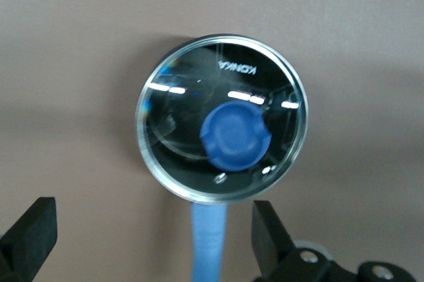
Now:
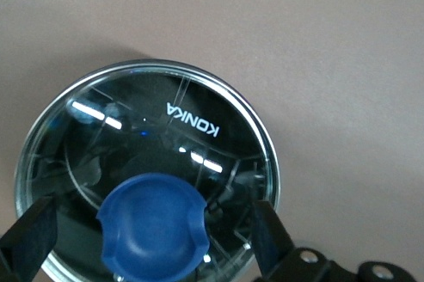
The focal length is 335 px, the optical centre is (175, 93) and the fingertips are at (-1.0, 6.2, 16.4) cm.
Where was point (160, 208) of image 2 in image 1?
[235, 123]
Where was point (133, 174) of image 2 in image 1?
[213, 109]
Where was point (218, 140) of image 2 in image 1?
[255, 80]
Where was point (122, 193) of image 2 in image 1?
[211, 119]
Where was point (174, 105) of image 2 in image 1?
[222, 62]
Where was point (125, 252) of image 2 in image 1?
[222, 154]
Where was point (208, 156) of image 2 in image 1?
[252, 94]
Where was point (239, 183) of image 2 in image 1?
[276, 109]
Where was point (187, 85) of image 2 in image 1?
[222, 48]
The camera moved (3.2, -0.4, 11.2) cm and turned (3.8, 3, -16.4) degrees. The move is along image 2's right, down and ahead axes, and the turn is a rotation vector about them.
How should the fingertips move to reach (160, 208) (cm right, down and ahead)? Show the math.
Same point in image 1: (235, 123)
Lens distortion: small
Corrected for the turn = (235, 123) rotated by (-3.8, -3, 16.4) degrees = (204, 158)
Disparity in y = 158 - 208 = -50 px
Pixels from centre = 158 - 93 = 65 px
Depth = (focal length × move down - pixels from centre × move ahead) / disparity = (335 × (-0.4) - 65 × 11.2) / (-50) = (-134 - 728) / (-50) = -862 / (-50) = 17.2 cm
Right of the camera = (x - centre x) × depth / focal length = (160 - 175) × 17.2 / 335 = -0.8 cm
Down from the camera = (y - centre y) × depth / focal length = (208 - 93) × 17.2 / 335 = 5.9 cm
From the fingertips = (right, down, depth) - fingertips = (-0.8, 5.9, 17.2) - (-1.0, 6.2, 16.4) = (0.2, -0.3, 0.8) cm
Between the fingers? maybe
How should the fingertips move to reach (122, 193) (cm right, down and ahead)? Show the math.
Same point in image 1: (211, 119)
Lens distortion: small
Corrected for the turn = (211, 119) rotated by (-3.8, -3, 16.4) degrees = (182, 148)
Disparity in x = 182 - 122 = 60 px
Pixels from centre = 182 - 175 = 7 px
Depth = (focal length × move right - pixels from centre × move ahead) / disparity = (335 × 3.2 - 7 × 11.2) / 60 = (1072 - 78.4) / 60 = 993.6 / 60 = 16.6 cm
Right of the camera = (x - centre x) × depth / focal length = (122 - 175) × 16.6 / 335 = -2.6 cm
Down from the camera = (y - centre y) × depth / focal length = (193 - 93) × 16.6 / 335 = 5.0 cm
From the fingertips = (right, down, depth) - fingertips = (-2.6, 5.0, 16.6) - (-1.0, 6.2, 16.4) = (-1.6, -1.2, 0.2) cm
Between the fingers? maybe
